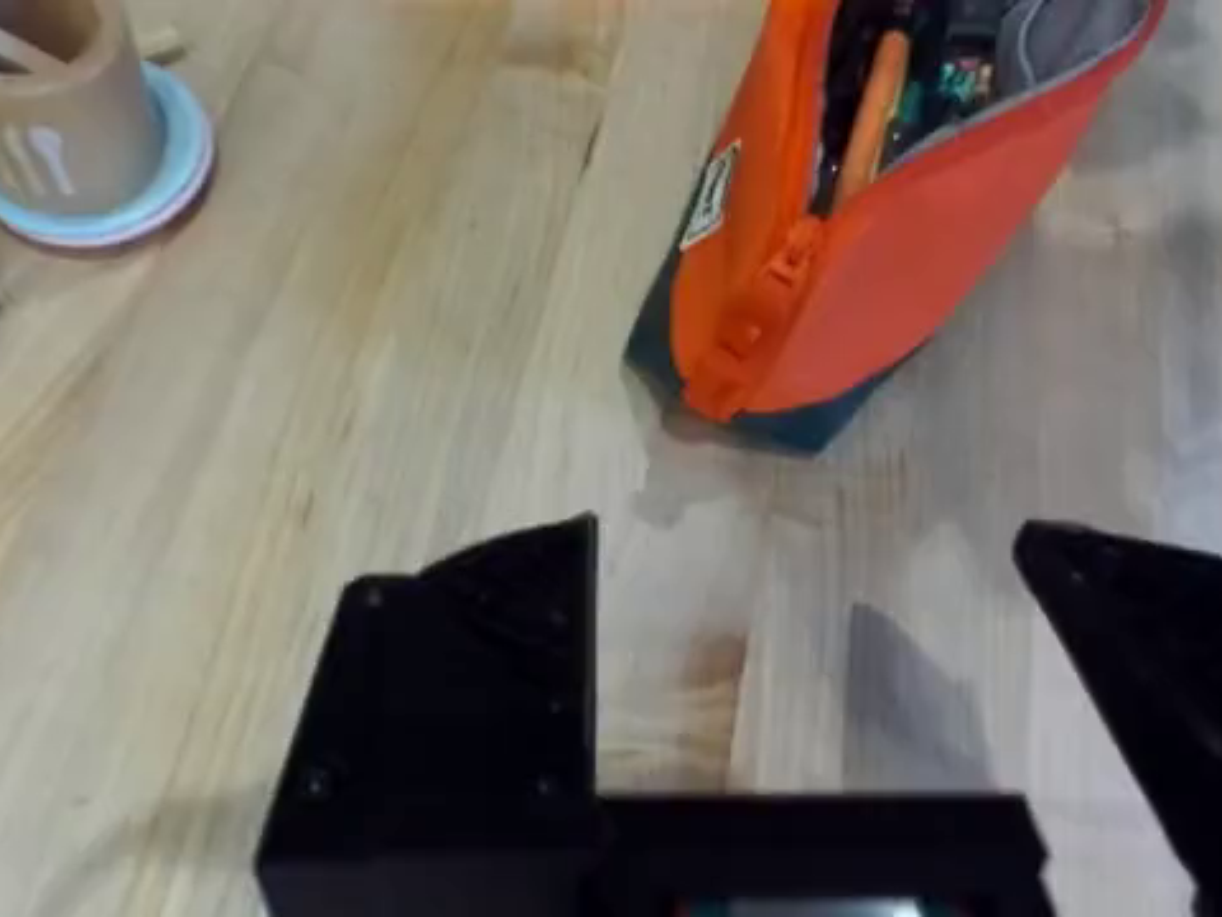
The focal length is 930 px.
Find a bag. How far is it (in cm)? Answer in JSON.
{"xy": [798, 296], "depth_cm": 25.1}
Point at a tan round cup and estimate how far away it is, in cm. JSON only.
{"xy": [62, 131], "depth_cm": 28.2}
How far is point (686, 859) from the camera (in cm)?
9.4
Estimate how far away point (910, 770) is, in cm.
28.1
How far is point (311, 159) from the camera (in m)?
0.348
